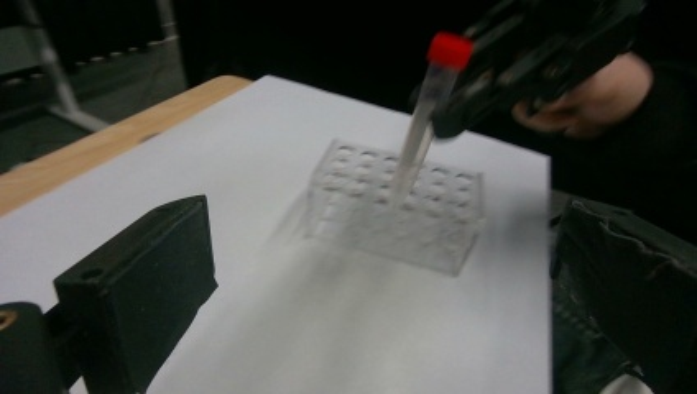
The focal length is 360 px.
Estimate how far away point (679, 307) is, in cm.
6.1
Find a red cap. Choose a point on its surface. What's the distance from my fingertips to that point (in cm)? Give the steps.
Where the fingertips would meet: pixel (378, 221), depth ≈ 11.4 cm
Red cap: pixel (451, 45), depth ≈ 18.1 cm
Forward = object depth - fingertip depth = 18.1 - 11.4 = 6.7 cm
Right of the fingertips ≈ 4.3 cm
Down from the fingertips ≈ -8.5 cm
Distance = √(forward² + right² + down²) = √(6.7² + 4.3² + (-8.5)²) = 11.6 cm
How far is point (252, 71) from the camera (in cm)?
147.3
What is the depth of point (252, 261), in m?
0.330
